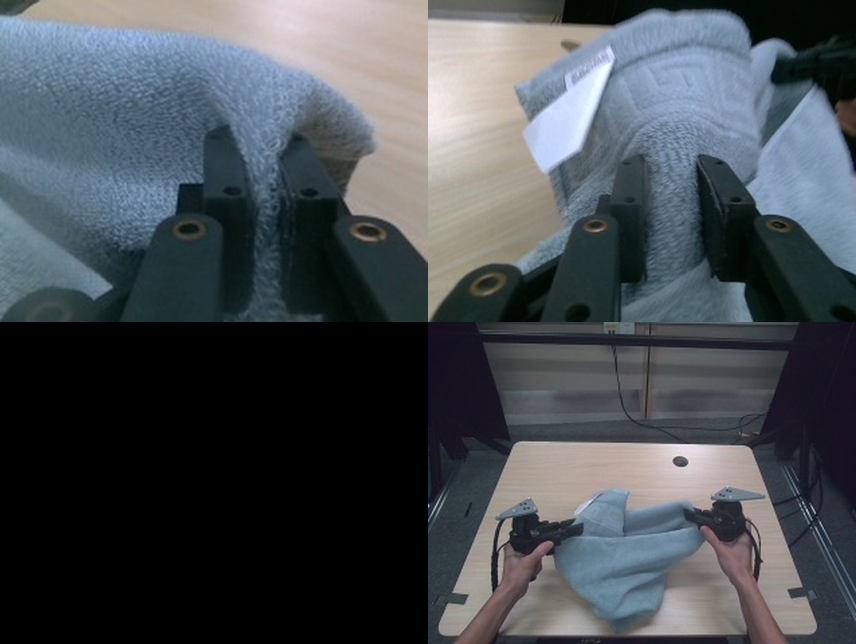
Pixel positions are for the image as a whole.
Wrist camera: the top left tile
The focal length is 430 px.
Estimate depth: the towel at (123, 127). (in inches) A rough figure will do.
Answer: 5 inches
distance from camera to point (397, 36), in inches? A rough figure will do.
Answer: 12 inches
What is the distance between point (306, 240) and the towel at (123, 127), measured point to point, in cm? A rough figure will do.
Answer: 7 centimetres
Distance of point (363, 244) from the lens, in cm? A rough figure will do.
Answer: 7 centimetres
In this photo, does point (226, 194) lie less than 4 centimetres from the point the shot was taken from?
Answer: No
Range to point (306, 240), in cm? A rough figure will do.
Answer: 8 centimetres
